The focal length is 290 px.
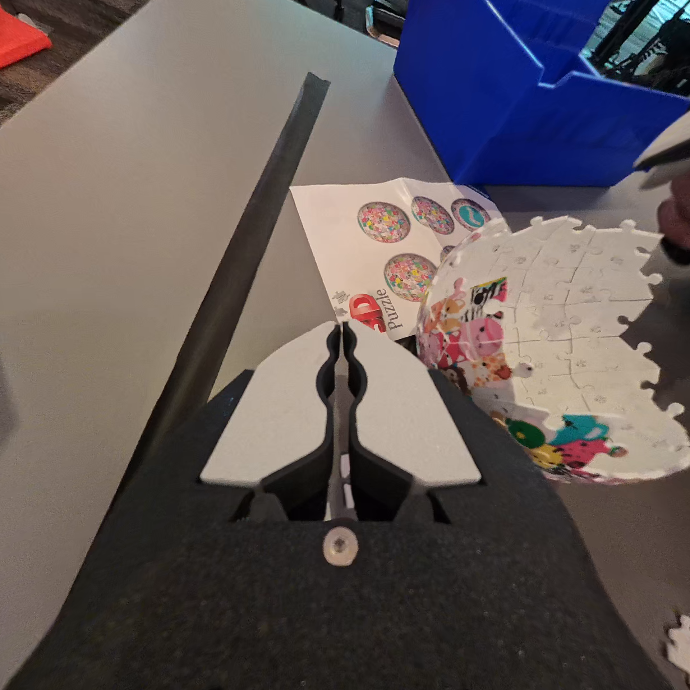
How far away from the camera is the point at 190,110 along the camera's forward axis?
236 millimetres

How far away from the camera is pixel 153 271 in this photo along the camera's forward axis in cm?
17.7

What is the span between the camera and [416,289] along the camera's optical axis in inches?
8.90

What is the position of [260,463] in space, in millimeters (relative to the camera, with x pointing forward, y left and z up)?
(67, 19, -27)

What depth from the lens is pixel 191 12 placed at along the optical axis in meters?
0.286

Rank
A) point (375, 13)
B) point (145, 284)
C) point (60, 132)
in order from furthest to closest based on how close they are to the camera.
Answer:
1. point (375, 13)
2. point (60, 132)
3. point (145, 284)

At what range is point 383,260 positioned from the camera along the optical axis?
0.230m

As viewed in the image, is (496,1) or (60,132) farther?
(496,1)

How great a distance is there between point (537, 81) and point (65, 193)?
324mm

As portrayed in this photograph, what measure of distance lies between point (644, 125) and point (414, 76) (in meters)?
0.229

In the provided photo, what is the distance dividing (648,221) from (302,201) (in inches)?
17.77

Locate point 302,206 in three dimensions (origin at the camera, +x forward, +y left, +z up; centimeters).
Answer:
(22.9, 3.4, 11.0)

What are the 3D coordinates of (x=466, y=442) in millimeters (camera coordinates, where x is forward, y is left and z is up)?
(72, -30, -24)

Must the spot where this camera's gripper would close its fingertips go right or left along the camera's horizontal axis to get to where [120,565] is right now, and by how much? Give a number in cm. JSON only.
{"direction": "left", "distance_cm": 3.7}

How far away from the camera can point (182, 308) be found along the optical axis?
0.174 m

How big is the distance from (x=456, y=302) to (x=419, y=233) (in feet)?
0.492

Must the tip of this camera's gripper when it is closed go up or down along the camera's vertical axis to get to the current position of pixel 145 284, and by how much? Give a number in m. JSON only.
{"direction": "up", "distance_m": 0.027}

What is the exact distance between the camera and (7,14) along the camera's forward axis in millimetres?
984

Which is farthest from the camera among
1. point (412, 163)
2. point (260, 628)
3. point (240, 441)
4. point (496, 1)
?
point (496, 1)

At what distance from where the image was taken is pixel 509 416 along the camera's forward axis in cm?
10.8

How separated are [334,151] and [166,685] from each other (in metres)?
0.317

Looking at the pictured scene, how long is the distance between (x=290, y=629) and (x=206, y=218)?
224 millimetres

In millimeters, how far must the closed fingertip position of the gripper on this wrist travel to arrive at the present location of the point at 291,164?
180

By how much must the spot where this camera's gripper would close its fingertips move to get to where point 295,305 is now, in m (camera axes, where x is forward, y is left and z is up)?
(0.051, 0.032, 0.017)

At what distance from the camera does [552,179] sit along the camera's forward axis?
12.88 inches

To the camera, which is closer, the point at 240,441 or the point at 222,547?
the point at 222,547
